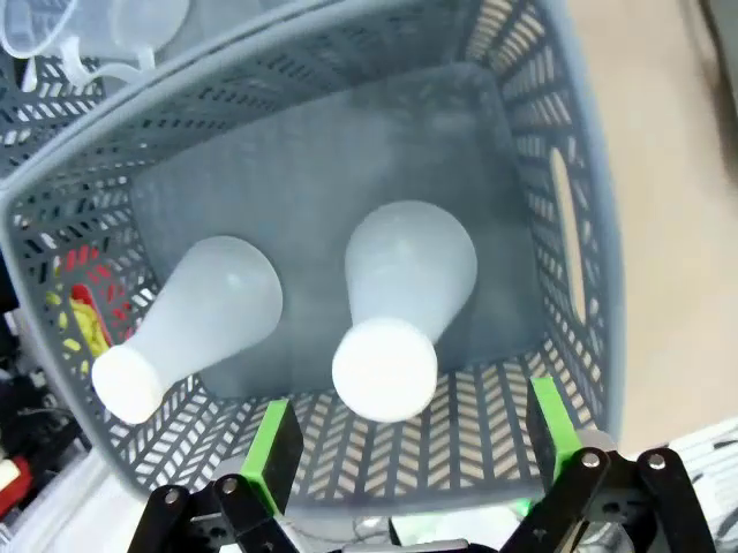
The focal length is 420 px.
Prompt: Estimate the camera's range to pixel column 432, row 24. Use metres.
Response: 0.151 metres

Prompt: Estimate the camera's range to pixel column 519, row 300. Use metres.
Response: 0.272 metres

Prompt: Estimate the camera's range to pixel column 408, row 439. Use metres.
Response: 0.237 metres

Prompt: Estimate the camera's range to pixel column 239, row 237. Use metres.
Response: 0.288 metres

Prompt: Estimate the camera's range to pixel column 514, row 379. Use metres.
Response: 0.261 metres

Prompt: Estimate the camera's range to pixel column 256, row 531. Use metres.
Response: 0.080 metres

